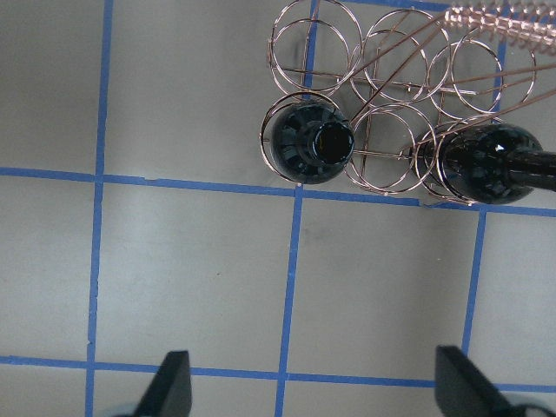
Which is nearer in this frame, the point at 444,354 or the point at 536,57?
the point at 444,354

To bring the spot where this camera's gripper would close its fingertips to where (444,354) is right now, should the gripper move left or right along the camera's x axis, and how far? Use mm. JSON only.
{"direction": "right", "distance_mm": 45}

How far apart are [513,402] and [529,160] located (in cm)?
40.5

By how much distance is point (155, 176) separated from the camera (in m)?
0.491

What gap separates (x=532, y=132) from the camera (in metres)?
0.508

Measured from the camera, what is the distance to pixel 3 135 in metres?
0.479

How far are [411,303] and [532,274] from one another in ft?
0.544

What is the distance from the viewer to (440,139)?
0.400 metres

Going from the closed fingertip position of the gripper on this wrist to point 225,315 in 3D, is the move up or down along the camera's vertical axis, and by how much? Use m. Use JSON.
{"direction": "down", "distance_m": 0.080}

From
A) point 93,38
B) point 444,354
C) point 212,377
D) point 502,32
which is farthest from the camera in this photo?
point 212,377

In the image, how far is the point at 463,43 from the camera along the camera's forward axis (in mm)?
494

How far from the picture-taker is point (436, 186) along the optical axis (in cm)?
48.3

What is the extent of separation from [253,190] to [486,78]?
321 millimetres

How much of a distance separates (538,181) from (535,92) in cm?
28.3

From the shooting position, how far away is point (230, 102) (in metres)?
0.487

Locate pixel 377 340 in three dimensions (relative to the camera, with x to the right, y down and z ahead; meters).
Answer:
(0.123, 0.176, 0.523)

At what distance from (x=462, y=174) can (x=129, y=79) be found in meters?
0.386

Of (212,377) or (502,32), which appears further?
(212,377)

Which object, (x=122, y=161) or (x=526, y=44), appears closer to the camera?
(x=526, y=44)

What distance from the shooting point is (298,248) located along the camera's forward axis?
0.508m

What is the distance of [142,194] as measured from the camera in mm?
493

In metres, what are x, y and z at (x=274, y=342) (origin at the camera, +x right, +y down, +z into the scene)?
(-0.011, 0.177, 0.518)

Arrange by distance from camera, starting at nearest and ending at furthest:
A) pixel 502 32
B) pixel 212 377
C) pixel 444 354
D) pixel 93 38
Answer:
pixel 444 354 → pixel 502 32 → pixel 93 38 → pixel 212 377

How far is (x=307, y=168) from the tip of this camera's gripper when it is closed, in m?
0.190

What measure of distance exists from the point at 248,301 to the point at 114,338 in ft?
0.580

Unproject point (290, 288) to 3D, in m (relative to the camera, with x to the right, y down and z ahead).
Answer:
(0.009, 0.106, 0.512)

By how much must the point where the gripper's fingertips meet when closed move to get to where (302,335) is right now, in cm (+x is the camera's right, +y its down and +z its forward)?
(1.4, 10.8, 35.9)
